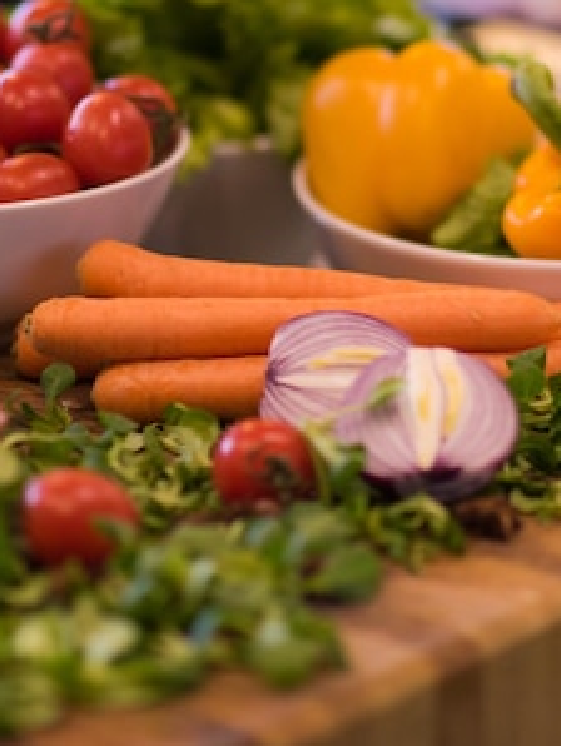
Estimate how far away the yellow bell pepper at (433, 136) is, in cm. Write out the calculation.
Edges: (301, 133), (537, 133)
Physical size: about 8.7 cm
Size in the image = 537 - 301 = 236 px
Focal length: about 4100 px
Distance from the camera = focal length * physical size / size in the image = 4100 * 8.7 / 236 = 151.1 cm
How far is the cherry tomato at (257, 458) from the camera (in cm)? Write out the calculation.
Edges: (212, 464), (314, 464)
Physical size: about 3.2 cm
Size in the image = 314 - 212 = 102 px
Distance from the camera = focal length * physical size / size in the image = 4100 * 3.2 / 102 = 128.6 cm
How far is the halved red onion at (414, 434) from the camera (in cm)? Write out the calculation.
Edges: (333, 423), (519, 423)
Physical size: about 5.8 cm
Size in the image = 519 - 333 = 186 px
Distance from the camera = focal length * physical size / size in the image = 4100 * 5.8 / 186 = 127.8 cm
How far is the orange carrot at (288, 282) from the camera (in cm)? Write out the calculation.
Edges: (76, 279), (440, 284)
Physical size: about 12.5 cm
Size in the image = sqrt((440 - 76)^2 + (284 - 279)^2) = 364 px
Distance from the camera = focal length * physical size / size in the image = 4100 * 12.5 / 364 = 140.8 cm
